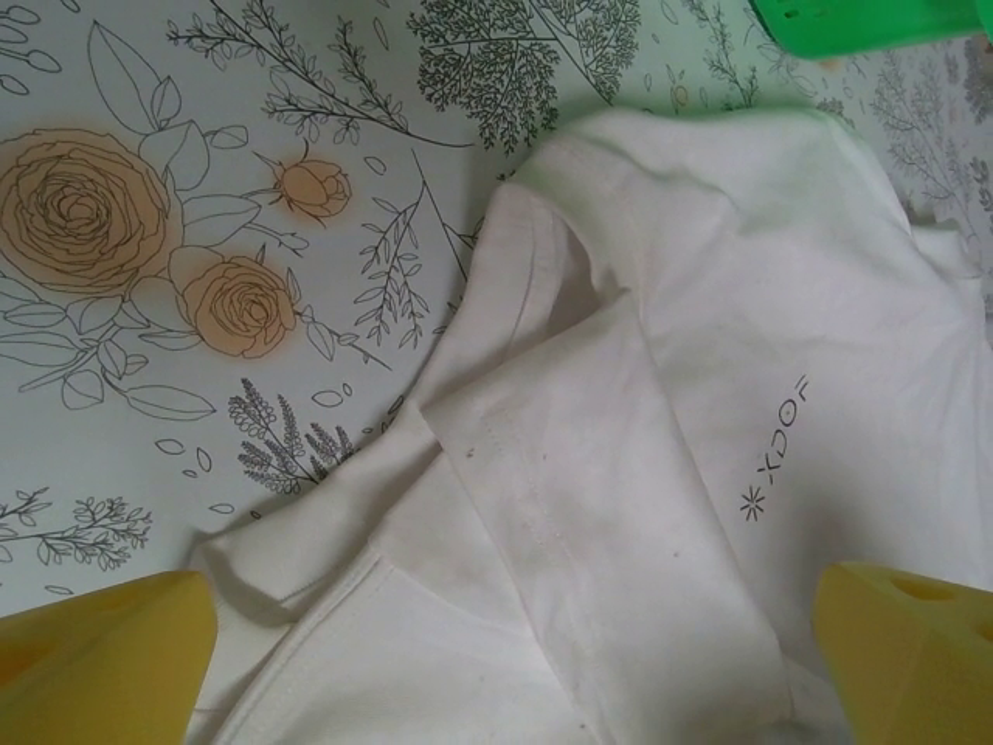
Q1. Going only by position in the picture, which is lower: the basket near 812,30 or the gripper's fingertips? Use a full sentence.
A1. In the picture, the gripper's fingertips appear lower than the basket near 812,30.

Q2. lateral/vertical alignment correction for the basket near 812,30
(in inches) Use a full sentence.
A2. Relative to where the gripper currently aims, the basket near 812,30 lies 5.1 inches right and 3.6 inches up.

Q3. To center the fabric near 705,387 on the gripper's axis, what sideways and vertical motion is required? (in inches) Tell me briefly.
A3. Move 3.4 inches right and 2.0 inches down.

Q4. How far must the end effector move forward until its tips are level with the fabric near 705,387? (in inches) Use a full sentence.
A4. Ignoring sideways offset, the fabric near 705,387 is ahead of the fingertips along the approach axis by 6.6 inches.

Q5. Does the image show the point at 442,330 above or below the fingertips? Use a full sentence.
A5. In the image, the point at 442,330 is above the fingertips.

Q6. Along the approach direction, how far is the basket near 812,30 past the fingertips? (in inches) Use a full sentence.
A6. The approach-axis offset between the TCP and the basket near 812,30 is 8.9 inches.

